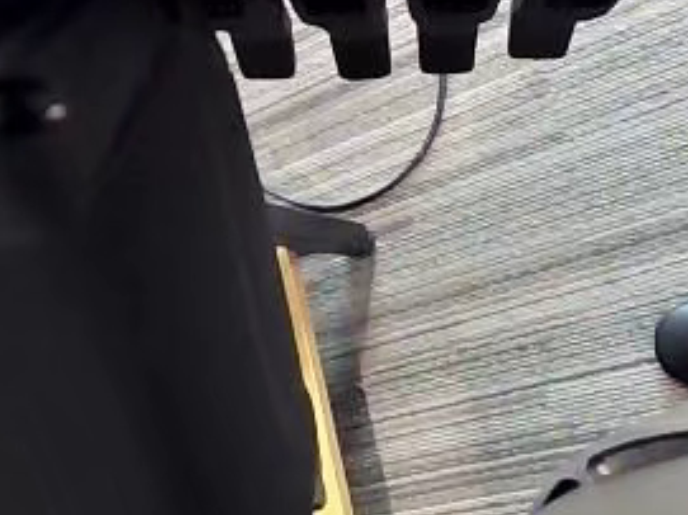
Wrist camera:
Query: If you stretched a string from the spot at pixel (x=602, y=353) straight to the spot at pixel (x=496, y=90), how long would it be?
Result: Approx. 22.2 cm.
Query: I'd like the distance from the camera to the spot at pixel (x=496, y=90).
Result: Approx. 60.9 cm.
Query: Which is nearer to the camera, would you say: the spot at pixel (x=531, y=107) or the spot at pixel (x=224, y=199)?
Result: The spot at pixel (x=224, y=199).
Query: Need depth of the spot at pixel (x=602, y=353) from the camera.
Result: Approx. 56.1 cm.
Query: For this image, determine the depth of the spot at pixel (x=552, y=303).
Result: Approx. 58.1 cm.
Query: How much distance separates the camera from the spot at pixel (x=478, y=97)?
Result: Approx. 61.7 cm.
